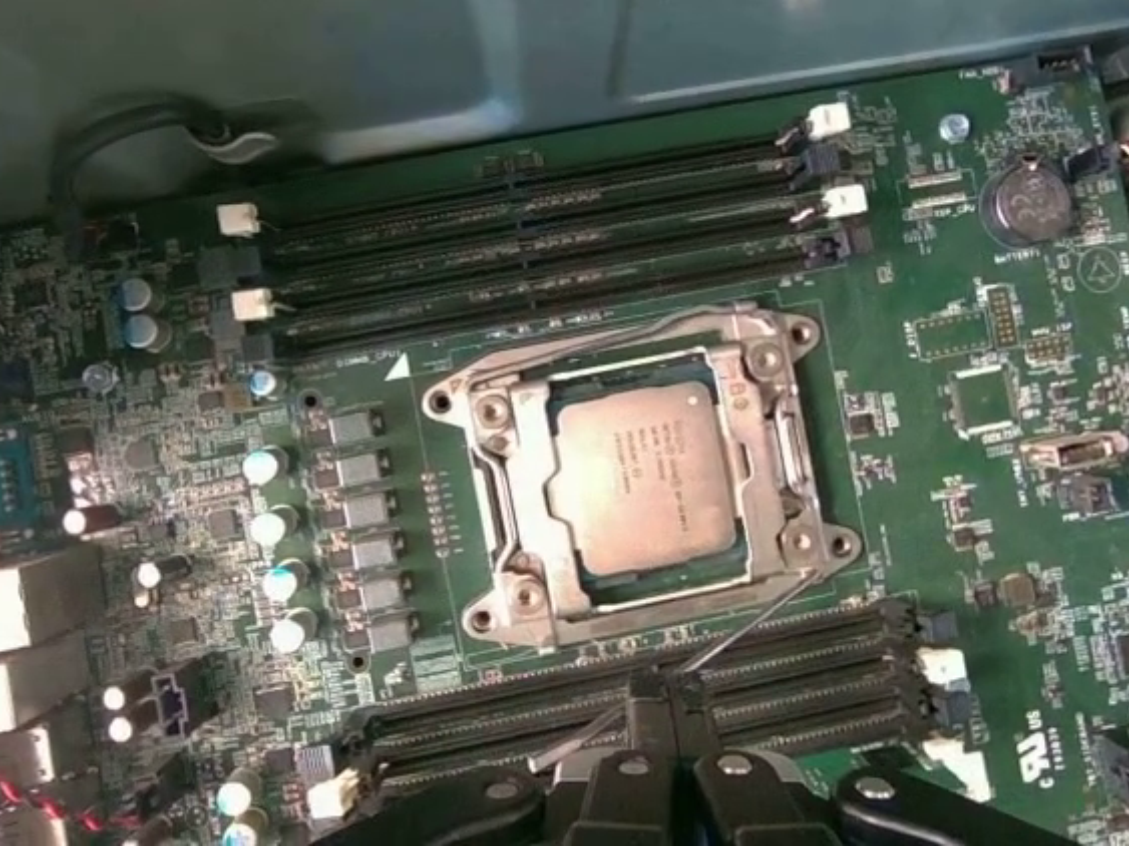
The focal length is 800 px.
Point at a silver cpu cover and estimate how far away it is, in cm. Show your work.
Pixel: (648, 476)
Edge pixels: (480, 505), (805, 443)
Size in pixels = sqrt((805 - 480)^2 + (505 - 443)^2) = 331 px
True size ≈ 8.2 cm
Depth = focal length * true size / size in pixels = 800 * 8.2 / 331 = 19.8 cm
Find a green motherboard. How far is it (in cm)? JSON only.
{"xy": [327, 365], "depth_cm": 19.9}
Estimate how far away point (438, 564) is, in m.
0.199
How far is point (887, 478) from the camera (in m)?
0.207
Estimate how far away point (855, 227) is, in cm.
19.2
